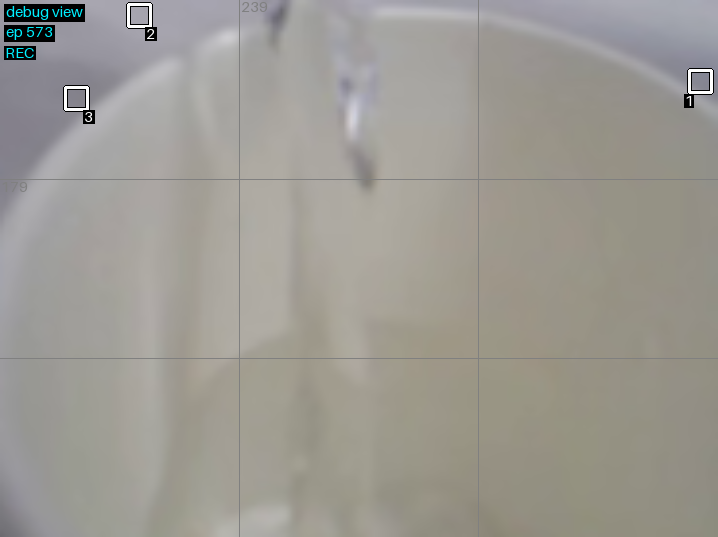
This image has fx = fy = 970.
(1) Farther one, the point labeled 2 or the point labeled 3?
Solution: the point labeled 2
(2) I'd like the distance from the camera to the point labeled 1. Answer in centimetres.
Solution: 34.1 cm
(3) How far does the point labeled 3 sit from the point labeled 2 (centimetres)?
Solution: 6.3 cm
